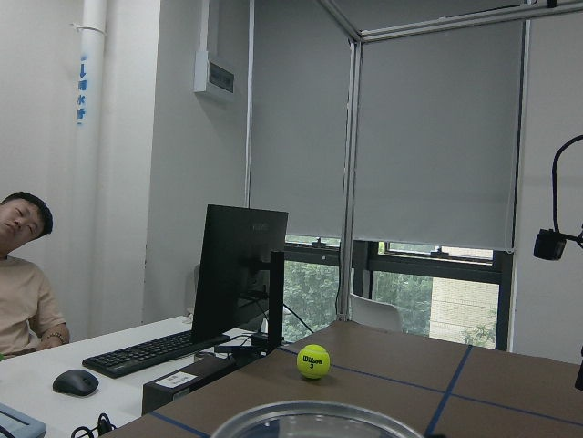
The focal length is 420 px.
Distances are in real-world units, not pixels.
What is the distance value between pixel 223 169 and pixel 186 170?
34.5cm

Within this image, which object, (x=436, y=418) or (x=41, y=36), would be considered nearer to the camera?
(x=436, y=418)

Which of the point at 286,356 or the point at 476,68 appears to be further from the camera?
the point at 476,68

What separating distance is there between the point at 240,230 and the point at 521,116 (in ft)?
6.02

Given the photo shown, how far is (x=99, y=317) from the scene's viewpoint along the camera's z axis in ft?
7.87

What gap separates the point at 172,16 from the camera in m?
2.35

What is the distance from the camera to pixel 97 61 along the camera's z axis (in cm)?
235.7

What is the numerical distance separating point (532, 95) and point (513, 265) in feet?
2.87

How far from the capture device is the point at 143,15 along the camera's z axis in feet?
7.52

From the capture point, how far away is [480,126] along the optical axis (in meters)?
2.33

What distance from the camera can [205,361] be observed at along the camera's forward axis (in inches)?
40.53

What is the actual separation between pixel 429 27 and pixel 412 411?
104.1 centimetres

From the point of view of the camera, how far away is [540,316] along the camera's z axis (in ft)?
6.65

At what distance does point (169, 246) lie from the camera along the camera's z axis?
2.39 metres

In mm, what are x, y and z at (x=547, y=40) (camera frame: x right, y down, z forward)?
(1248, -880, 2055)

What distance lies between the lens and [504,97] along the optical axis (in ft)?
7.48

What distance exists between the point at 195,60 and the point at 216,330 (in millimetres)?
1966

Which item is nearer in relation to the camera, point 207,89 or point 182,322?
point 182,322

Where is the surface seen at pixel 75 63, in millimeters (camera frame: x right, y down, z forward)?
(-1240, -901, 2417)

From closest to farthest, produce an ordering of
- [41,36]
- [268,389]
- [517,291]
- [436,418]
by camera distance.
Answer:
[436,418] < [268,389] < [517,291] < [41,36]

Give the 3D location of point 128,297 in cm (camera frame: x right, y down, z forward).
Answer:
(-88.1, 41.7, 229.1)

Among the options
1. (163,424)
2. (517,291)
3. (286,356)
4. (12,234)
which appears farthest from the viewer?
(517,291)

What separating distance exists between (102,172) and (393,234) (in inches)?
68.48
